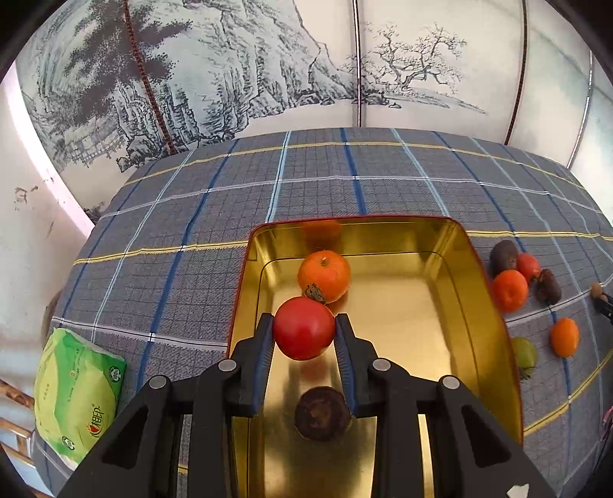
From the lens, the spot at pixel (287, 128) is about 51.6 cm away.
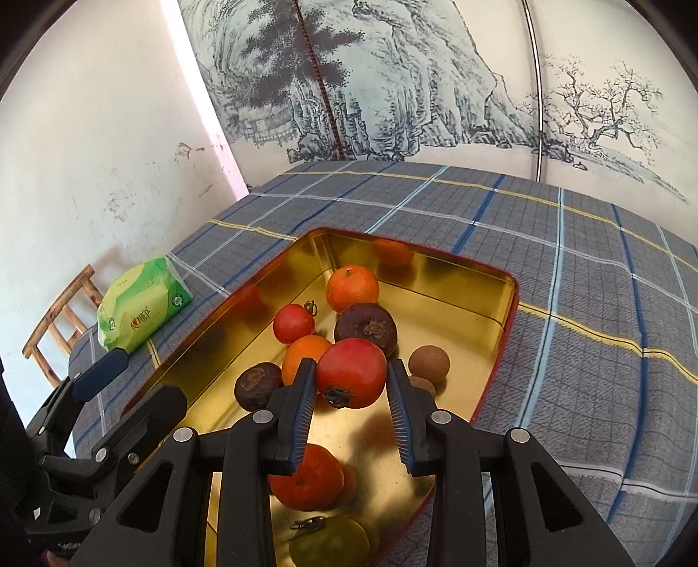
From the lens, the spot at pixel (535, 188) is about 31.8 cm away.
